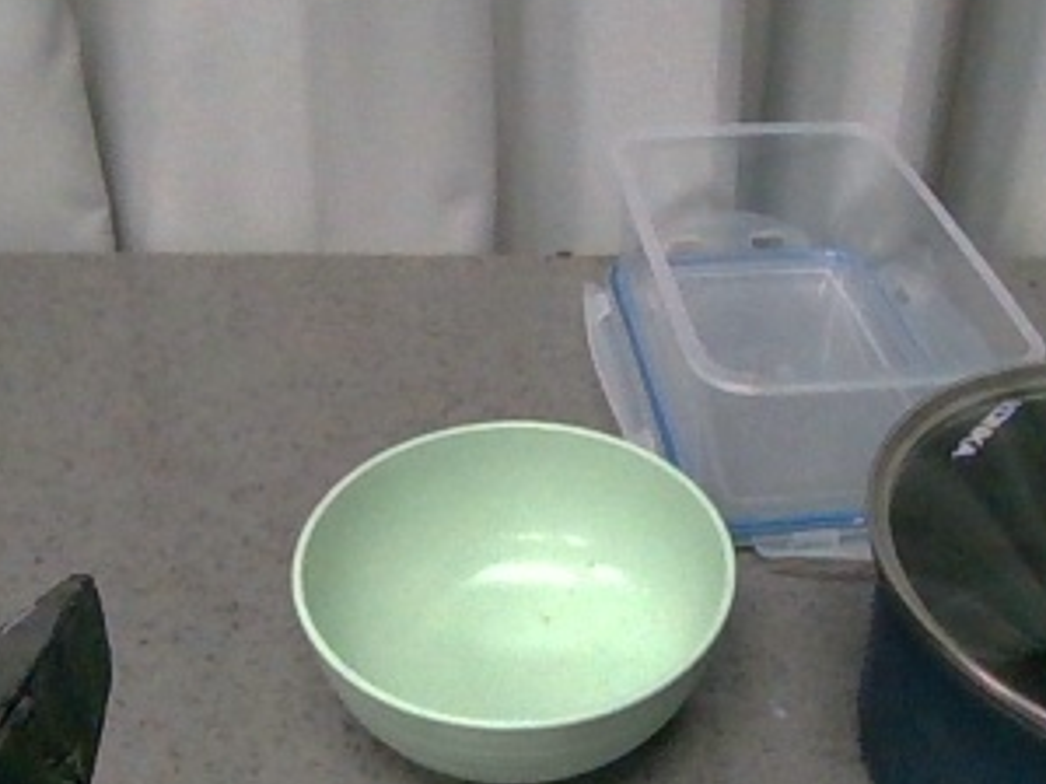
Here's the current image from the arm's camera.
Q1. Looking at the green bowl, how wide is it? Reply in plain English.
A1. It measures about 13.2 centimeters.

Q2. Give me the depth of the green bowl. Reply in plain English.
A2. Looks like 48.8 centimeters.

